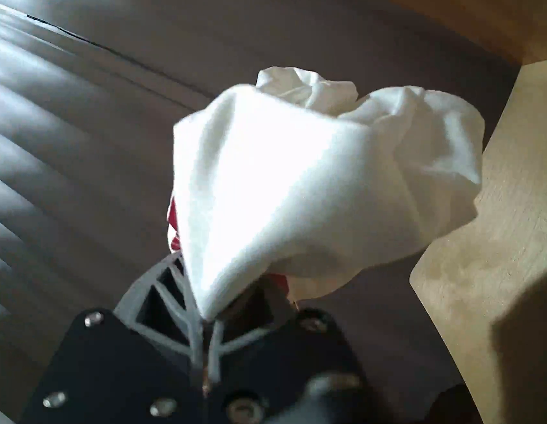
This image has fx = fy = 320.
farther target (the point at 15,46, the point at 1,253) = point at 1,253
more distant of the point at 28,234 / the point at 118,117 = point at 28,234
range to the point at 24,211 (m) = 1.2
